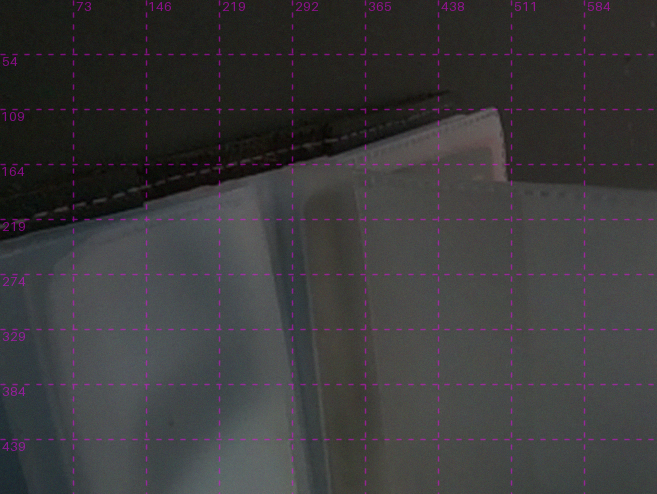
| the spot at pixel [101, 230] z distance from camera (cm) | 9.4 |
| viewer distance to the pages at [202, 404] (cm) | 10.5 |
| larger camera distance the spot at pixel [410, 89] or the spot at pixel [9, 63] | spot at pixel [410, 89] |
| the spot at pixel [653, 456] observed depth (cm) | 11.0 |
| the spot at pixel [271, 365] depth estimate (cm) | 11.7 |
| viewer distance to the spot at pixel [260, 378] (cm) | 11.5 |
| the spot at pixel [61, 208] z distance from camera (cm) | 9.9 |
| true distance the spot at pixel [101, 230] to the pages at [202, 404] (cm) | 2.8 |
